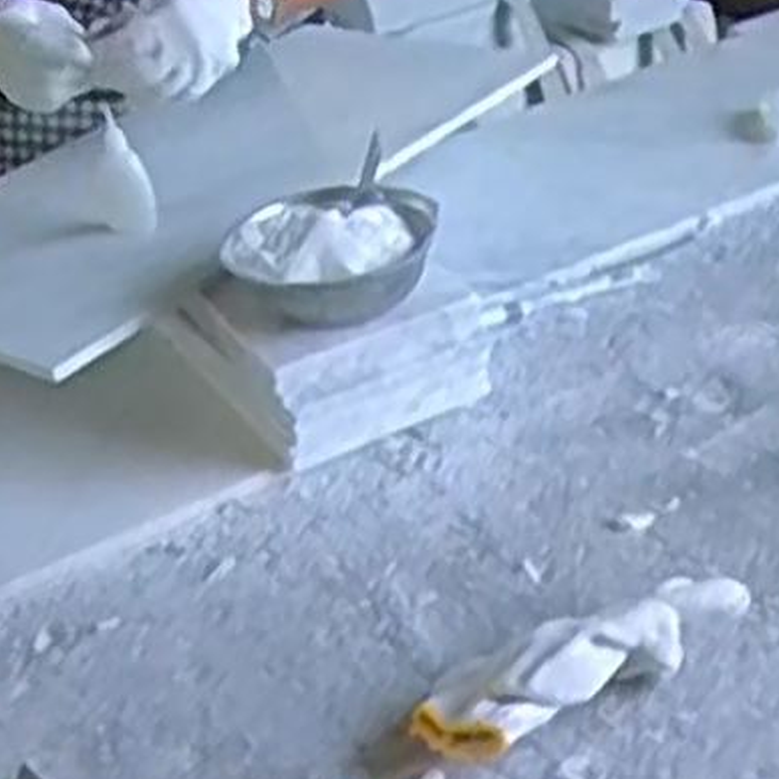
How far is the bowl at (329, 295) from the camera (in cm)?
101.6
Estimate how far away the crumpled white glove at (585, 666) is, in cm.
76.4
